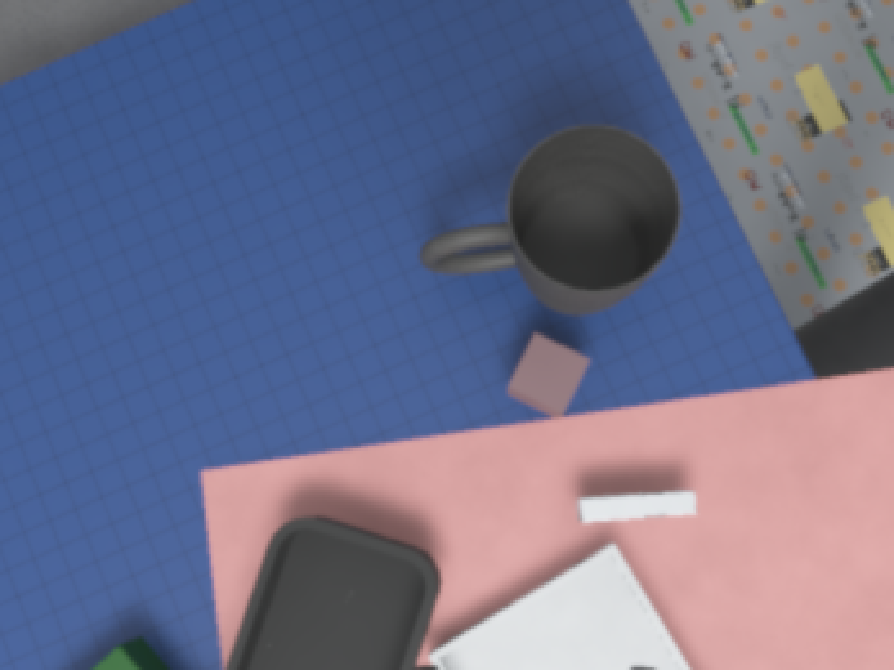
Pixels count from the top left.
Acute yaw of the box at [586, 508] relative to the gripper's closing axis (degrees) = 4
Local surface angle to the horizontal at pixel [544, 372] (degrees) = 0
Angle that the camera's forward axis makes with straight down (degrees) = 12
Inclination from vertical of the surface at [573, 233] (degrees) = 90
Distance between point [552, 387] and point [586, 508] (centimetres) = 5.8
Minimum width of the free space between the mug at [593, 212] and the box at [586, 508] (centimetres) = 8.8
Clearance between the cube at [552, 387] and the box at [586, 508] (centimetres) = 4.0
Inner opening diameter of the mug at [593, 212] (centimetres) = 7.2
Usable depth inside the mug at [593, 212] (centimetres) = 6.9
